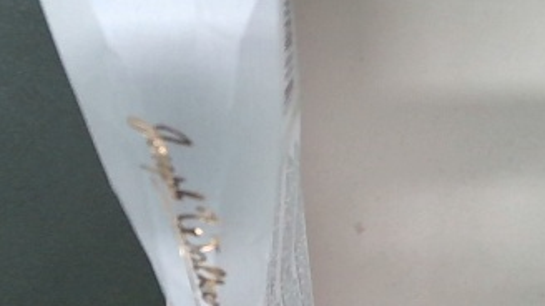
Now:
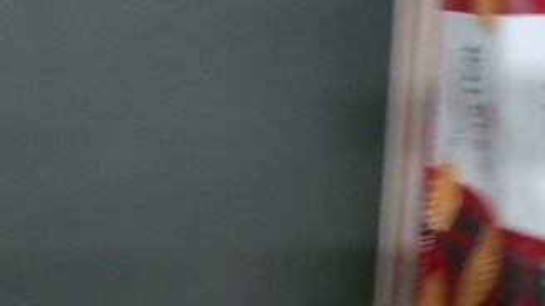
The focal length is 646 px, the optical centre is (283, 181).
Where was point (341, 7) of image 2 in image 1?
out of view
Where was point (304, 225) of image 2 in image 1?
[82, 295]
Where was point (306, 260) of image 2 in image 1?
out of view
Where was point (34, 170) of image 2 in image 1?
out of view
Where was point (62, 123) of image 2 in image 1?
out of view
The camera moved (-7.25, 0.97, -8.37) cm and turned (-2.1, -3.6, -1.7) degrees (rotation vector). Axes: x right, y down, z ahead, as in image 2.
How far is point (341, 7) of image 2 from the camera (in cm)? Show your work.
In image 1: out of view, so can't triangulate
Depth by eye ≈ 30.4 cm
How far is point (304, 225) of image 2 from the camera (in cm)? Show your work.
In image 1: (82, 295)
Lens distortion: small
With the camera's turn undone = (82, 295) rotated by (2.1, 3.6, 1.7) degrees = (124, 264)
Disparity in x = 124 - 304 = -180 px
Pixels from centre = 124 - 283 = -159 px
Depth = (focal length * move right - pixels from centre * move ahead) / disparity = (646 * (-7.25) - (-159) * (-8.37)) / (-180) = (-4683.5 - 1330.83) / (-180) = -6014.33 / (-180) = 33.4 cm
